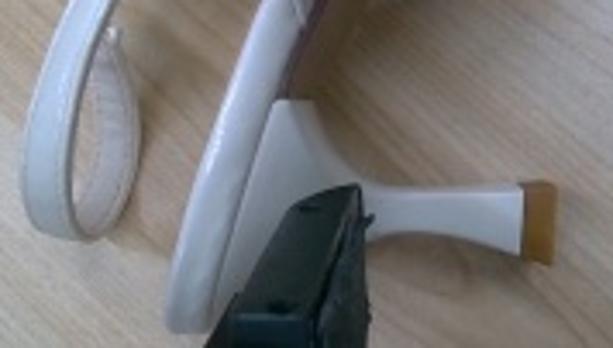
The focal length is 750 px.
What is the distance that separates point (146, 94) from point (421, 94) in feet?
0.211

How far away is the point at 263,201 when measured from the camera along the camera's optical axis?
127 mm

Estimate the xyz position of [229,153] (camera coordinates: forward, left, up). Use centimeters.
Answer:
(12.3, 1.1, 0.3)

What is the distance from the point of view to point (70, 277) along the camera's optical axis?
0.591 feet

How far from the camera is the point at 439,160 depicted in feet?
0.532

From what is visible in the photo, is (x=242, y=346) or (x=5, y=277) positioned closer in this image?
(x=242, y=346)

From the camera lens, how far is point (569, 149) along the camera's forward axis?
155mm

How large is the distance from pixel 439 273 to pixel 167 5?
0.091m

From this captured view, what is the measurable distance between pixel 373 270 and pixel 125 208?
0.059 metres

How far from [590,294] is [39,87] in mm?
112

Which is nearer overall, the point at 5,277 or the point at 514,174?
the point at 514,174

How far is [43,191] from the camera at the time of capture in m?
0.150

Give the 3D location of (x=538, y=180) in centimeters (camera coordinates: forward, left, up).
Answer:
(15.5, -5.0, -0.1)

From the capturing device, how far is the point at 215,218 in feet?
0.408

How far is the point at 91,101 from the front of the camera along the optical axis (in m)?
0.185

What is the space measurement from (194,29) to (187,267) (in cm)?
7.5

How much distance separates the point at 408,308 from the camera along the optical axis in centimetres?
15.8

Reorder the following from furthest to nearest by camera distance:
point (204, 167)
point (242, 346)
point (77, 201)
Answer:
1. point (77, 201)
2. point (204, 167)
3. point (242, 346)

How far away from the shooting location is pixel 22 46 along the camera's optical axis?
19.4 centimetres

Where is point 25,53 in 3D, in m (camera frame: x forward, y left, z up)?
(0.194, 0.065, 0.028)

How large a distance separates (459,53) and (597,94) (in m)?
0.032

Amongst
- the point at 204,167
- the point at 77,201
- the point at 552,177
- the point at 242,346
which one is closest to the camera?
the point at 242,346
